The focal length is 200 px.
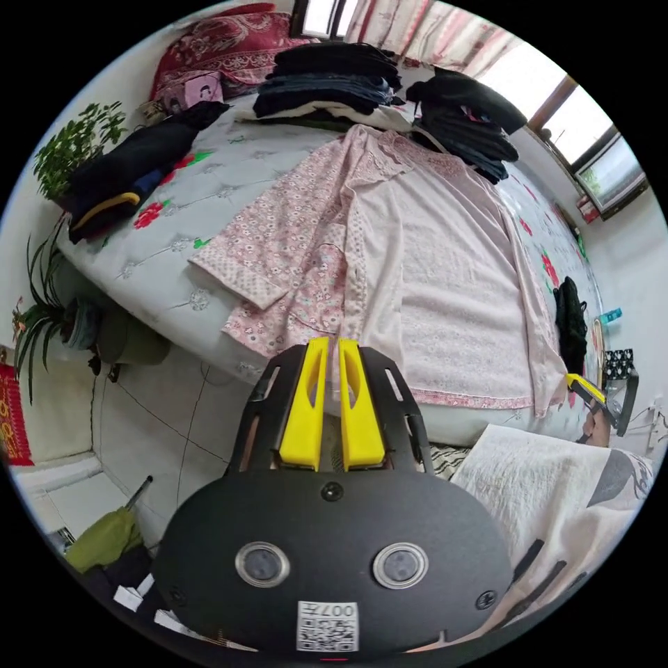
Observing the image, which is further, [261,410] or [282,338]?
[282,338]

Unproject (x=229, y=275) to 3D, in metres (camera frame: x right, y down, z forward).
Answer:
(-0.128, -0.078, 0.206)

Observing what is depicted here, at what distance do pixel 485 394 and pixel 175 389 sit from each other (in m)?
1.250

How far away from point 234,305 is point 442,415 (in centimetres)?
29.9

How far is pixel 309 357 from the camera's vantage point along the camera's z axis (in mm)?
103

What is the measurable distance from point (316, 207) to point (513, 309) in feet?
1.256

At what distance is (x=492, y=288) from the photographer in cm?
27.5

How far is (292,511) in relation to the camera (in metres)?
0.041

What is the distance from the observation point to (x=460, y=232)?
0.958 ft

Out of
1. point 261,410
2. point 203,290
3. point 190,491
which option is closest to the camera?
point 261,410

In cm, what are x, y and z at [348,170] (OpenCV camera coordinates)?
(1.9, -29.5, 26.3)

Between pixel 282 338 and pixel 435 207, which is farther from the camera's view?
pixel 435 207

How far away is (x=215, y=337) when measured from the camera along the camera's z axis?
0.681 feet

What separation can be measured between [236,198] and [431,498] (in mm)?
391

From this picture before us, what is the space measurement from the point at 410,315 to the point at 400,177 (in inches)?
11.70

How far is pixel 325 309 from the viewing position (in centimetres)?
22.3

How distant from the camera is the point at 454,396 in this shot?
0.756ft

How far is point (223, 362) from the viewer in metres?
0.217

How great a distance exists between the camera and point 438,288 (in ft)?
0.853

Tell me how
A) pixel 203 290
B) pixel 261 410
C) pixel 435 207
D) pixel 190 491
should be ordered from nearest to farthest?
pixel 261 410
pixel 203 290
pixel 435 207
pixel 190 491

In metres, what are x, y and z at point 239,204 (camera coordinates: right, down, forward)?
(-0.153, -0.212, 0.241)
